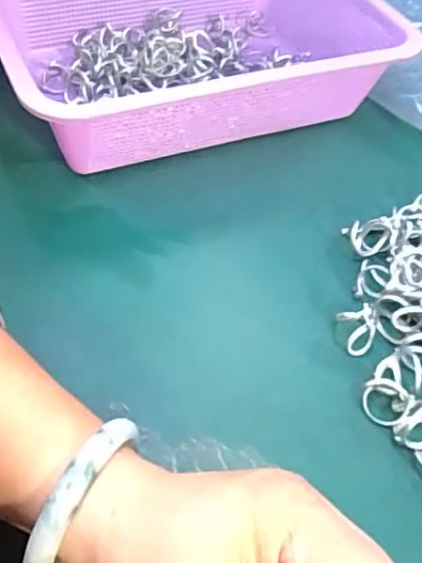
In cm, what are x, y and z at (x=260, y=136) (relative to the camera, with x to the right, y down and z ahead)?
(4.0, -11.5, 47.3)

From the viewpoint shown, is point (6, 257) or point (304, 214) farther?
point (304, 214)

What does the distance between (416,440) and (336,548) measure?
157mm

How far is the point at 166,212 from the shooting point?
41.0cm

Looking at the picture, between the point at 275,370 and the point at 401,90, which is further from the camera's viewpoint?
the point at 401,90

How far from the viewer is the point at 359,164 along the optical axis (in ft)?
1.534

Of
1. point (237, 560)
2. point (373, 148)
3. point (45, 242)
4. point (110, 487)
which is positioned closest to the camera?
point (237, 560)

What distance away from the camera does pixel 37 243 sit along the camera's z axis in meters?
0.389

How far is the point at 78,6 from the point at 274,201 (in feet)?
0.815

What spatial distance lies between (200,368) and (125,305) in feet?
0.201

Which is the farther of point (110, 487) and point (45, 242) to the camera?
point (45, 242)

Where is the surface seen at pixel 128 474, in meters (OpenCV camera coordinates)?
(-0.030, 0.069, 0.224)

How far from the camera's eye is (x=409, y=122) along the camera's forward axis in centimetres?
48.4

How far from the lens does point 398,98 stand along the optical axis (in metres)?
0.501

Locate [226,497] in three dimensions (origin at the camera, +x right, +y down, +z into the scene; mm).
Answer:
(5, 70, 207)

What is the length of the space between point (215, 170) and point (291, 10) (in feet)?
0.694

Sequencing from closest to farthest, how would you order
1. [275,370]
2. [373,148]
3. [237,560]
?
[237,560] < [275,370] < [373,148]

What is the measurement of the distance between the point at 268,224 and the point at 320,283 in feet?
0.183

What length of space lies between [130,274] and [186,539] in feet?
0.671

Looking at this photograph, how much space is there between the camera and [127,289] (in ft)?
1.229

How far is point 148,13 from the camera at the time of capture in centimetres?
52.0

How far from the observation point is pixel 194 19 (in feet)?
1.783

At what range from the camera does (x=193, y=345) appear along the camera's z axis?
1.159 feet
